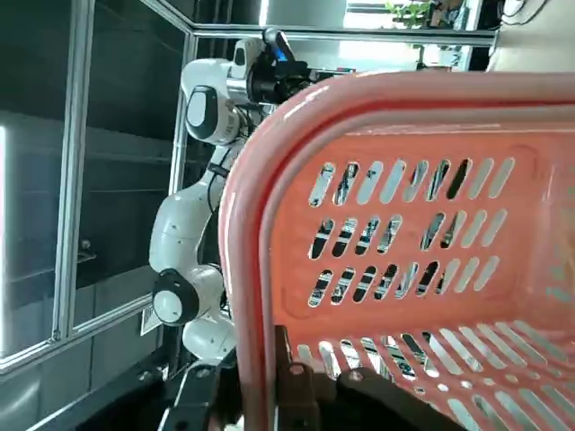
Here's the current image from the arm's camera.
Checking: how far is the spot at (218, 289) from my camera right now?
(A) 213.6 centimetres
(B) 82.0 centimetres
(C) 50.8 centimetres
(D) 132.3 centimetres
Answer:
(B) 82.0 centimetres
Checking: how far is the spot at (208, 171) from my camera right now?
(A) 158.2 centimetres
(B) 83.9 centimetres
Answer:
(B) 83.9 centimetres
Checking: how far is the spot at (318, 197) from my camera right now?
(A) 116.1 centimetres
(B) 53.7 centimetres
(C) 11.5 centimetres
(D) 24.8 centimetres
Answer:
(D) 24.8 centimetres
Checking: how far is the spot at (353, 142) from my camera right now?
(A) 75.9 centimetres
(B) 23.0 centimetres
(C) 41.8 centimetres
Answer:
(B) 23.0 centimetres
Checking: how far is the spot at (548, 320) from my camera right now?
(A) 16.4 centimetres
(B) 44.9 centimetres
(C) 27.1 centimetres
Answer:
(C) 27.1 centimetres
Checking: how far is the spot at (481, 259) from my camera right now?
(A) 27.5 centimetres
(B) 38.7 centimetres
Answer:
(A) 27.5 centimetres
